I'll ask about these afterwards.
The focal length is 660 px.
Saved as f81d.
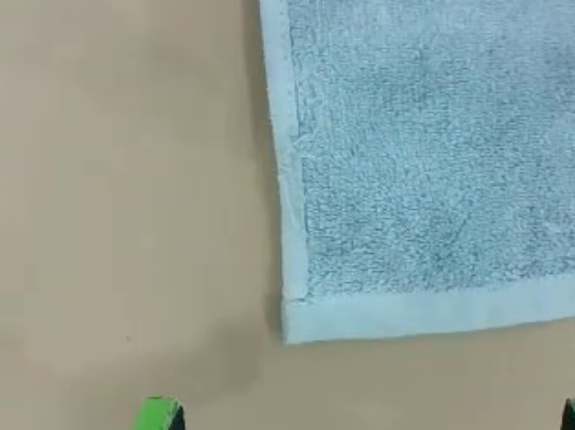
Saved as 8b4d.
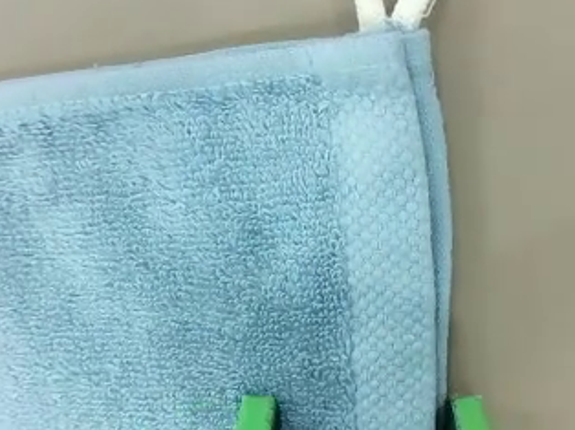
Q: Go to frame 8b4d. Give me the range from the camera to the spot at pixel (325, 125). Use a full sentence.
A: The depth at the spot at pixel (325, 125) is 136 mm.
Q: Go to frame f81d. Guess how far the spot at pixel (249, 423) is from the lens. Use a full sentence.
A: From where the picture was taken, the spot at pixel (249, 423) is about 233 mm away.
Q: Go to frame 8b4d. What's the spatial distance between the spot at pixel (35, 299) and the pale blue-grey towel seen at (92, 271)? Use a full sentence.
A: The 3D distance between the spot at pixel (35, 299) and the pale blue-grey towel seen at (92, 271) comes to 20 mm.
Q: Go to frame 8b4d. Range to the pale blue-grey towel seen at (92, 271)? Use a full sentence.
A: The z-distance from the camera to the pale blue-grey towel seen at (92, 271) is 156 mm.
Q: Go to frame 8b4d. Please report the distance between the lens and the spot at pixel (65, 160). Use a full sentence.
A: The distance between the lens and the spot at pixel (65, 160) is 153 mm.
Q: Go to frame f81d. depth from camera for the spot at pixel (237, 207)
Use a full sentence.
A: The depth at the spot at pixel (237, 207) is 206 mm.
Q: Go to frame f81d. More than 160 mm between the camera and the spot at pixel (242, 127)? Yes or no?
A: Yes
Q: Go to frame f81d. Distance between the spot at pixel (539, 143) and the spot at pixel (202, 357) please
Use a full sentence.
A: Between the spot at pixel (539, 143) and the spot at pixel (202, 357), the distance is 134 mm.
